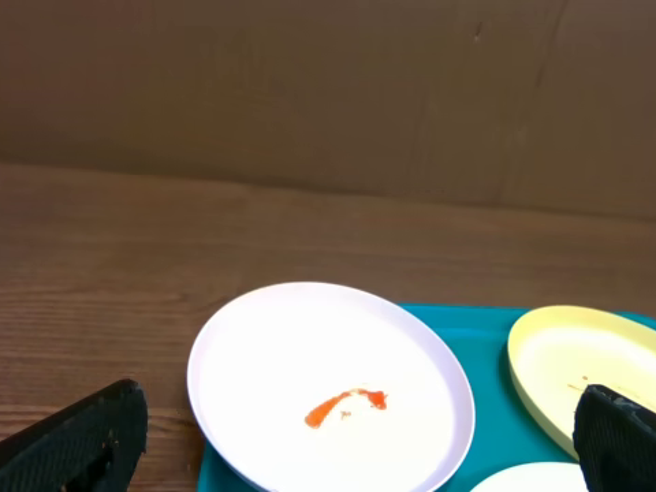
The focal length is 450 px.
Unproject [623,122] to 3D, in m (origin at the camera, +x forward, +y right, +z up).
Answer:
(0.575, 0.406, 0.170)

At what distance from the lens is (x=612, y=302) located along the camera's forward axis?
0.449 m

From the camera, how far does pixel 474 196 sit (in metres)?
0.628

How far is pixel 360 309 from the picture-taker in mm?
352

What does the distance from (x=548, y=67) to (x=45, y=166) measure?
0.649 meters

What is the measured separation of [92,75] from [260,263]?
1.039 feet

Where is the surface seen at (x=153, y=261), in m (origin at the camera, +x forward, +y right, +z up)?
(0.430, -0.163, -0.015)

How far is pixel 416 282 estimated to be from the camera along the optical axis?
0.447m

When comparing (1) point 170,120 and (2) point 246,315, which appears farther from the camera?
(1) point 170,120

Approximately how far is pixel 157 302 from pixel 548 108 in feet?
1.717

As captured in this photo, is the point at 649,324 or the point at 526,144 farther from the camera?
the point at 526,144

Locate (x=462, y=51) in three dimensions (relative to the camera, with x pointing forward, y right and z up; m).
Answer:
(0.525, 0.164, 0.236)

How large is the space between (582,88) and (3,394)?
26.13 inches

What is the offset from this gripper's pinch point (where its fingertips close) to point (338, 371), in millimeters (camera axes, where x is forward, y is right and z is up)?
(216, 1, -53)

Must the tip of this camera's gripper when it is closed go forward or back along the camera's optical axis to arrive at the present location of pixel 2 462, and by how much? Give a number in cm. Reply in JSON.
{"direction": "back", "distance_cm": 3.1}

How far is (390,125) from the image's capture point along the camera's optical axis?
572 mm

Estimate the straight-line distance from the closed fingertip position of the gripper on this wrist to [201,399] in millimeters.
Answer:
182

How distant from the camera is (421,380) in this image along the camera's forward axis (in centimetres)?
31.0

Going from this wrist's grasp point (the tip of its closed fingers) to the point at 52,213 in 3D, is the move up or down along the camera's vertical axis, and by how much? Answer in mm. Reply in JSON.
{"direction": "up", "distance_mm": 68}

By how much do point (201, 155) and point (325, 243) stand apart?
22.3 centimetres

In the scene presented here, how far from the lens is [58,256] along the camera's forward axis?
1.388ft

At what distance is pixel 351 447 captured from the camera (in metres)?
0.262

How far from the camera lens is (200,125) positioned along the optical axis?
1.878 ft

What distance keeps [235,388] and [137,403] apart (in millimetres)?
192

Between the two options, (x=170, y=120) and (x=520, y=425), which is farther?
(x=170, y=120)
